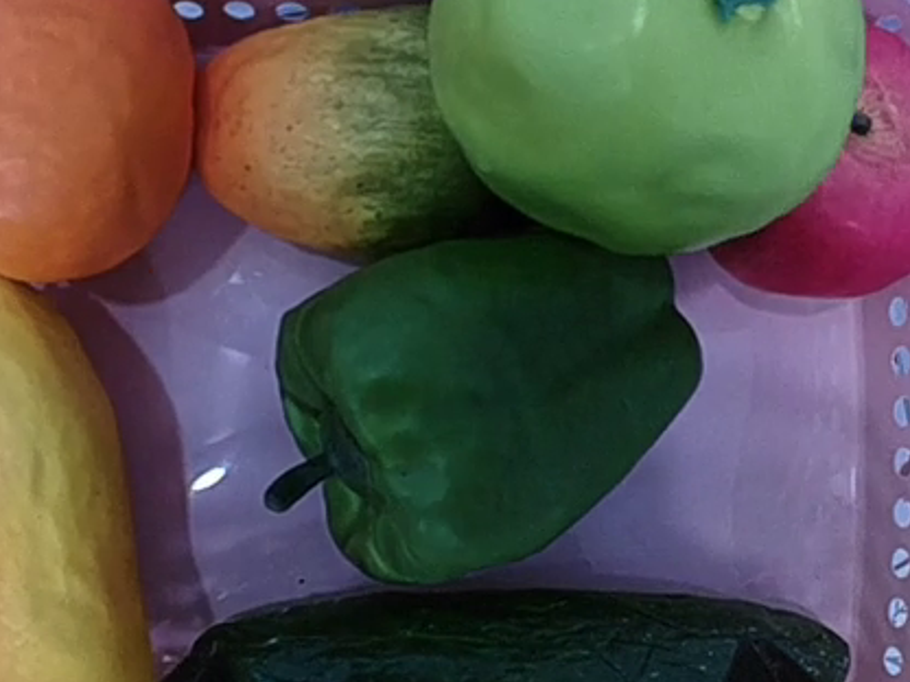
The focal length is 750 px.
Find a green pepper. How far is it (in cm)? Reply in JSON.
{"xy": [475, 385], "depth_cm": 13.6}
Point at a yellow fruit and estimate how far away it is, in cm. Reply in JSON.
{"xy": [9, 412], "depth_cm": 13.2}
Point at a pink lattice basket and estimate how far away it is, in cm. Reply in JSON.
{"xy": [873, 466], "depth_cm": 19.8}
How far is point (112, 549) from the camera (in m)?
0.14
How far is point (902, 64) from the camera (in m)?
0.16
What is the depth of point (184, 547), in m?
0.18
